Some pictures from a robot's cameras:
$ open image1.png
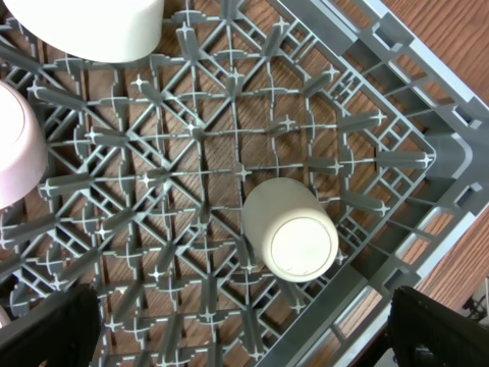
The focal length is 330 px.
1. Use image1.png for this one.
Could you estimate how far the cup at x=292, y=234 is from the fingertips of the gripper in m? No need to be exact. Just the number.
0.15
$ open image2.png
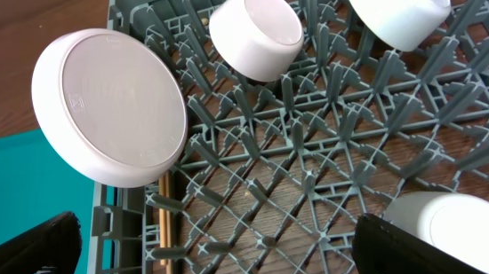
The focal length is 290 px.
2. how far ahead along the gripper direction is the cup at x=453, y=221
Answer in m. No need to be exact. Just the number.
0.08
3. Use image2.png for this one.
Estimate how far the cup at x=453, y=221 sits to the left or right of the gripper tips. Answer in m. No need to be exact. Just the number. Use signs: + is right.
0.17
